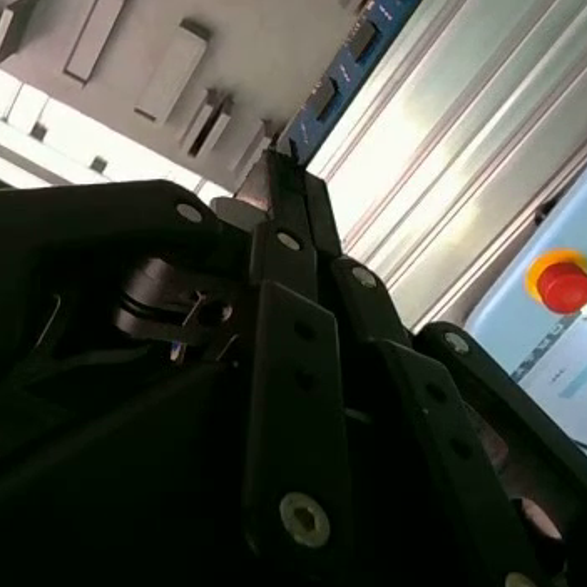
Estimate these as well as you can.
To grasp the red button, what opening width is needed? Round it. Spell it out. Three centimetres.
